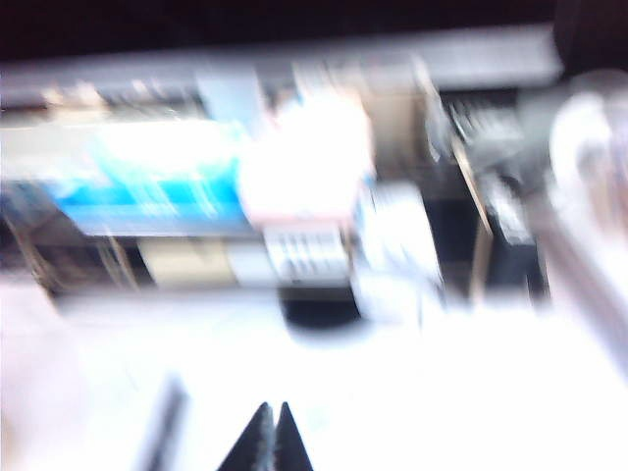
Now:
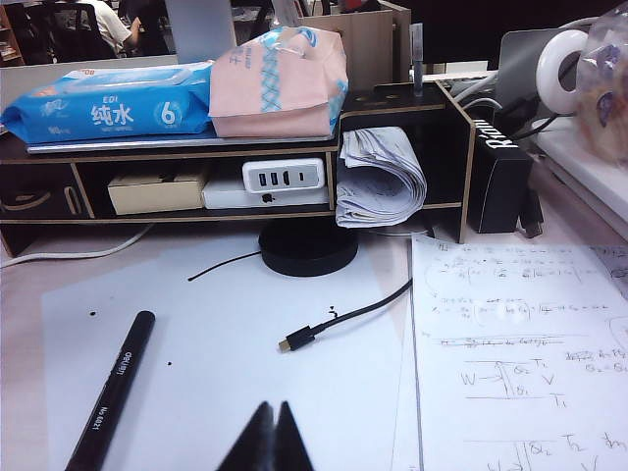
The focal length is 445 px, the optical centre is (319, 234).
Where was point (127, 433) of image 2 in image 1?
out of view
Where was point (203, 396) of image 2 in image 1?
out of view
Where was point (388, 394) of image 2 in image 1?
out of view
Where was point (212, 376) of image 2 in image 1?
hidden
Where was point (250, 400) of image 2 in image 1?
out of view
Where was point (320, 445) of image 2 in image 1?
out of view
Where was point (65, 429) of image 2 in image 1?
out of view
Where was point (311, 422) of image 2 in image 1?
out of view
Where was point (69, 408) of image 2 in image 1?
out of view
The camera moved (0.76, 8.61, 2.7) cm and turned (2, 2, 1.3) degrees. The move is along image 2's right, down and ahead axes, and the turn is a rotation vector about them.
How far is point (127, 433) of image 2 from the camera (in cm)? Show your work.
In image 1: out of view, so can't triangulate
Depth ~ 27.5 cm
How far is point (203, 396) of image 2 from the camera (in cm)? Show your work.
In image 1: out of view, so can't triangulate
Depth ~ 29.6 cm
